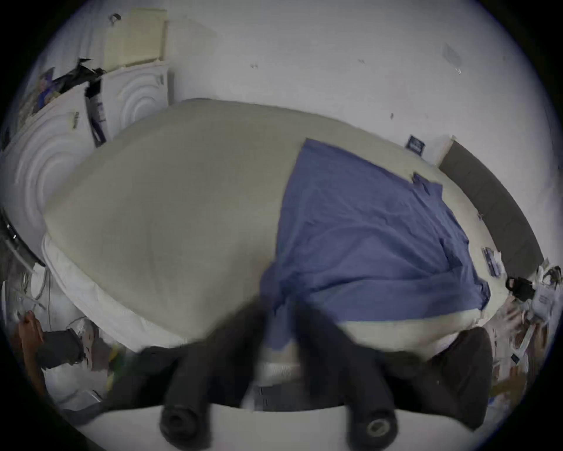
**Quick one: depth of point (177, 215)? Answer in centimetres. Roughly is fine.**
22 cm from the camera.

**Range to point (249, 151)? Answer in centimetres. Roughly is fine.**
Depth: 38 cm.

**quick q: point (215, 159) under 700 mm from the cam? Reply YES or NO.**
YES

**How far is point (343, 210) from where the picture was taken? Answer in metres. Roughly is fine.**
Close to 0.29 m.

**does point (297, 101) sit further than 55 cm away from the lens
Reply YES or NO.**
YES

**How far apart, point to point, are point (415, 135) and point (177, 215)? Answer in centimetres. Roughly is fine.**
It's about 149 cm.

